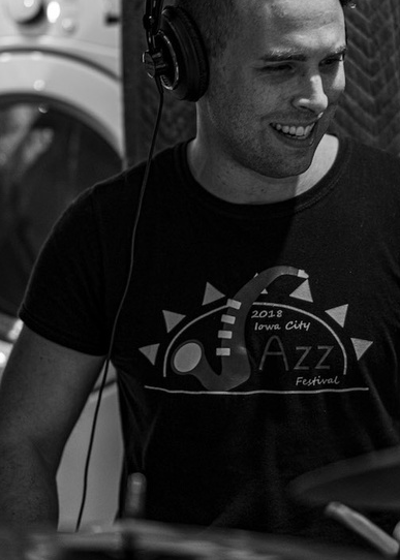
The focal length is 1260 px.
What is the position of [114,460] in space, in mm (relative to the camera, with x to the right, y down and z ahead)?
(-137, 288, 2033)

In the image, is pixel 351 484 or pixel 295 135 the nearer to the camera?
pixel 351 484

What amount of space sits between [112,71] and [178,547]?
1545 millimetres

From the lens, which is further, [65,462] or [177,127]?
[65,462]

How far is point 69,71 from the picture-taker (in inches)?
80.2

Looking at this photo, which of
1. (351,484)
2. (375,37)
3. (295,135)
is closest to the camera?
(351,484)

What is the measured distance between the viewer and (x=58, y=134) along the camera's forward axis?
6.93 feet

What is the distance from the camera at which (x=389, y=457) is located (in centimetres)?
52

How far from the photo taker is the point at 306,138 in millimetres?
1254

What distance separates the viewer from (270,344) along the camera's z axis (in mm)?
1275

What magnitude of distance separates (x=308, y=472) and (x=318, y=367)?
4.1 inches

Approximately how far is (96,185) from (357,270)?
0.31m

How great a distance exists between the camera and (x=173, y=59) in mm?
1274

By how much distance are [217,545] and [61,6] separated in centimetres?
162

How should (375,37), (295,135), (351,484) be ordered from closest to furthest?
(351,484) < (295,135) < (375,37)

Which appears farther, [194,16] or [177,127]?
[177,127]

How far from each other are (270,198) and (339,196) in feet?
0.24

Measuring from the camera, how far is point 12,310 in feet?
7.01

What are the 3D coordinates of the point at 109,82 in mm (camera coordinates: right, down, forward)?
(-148, -321, 2035)

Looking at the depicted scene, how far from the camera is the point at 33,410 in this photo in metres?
1.31

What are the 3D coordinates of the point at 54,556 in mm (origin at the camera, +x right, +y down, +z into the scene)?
(-68, 128, 592)

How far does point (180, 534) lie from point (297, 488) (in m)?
0.06

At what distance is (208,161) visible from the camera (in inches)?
52.9
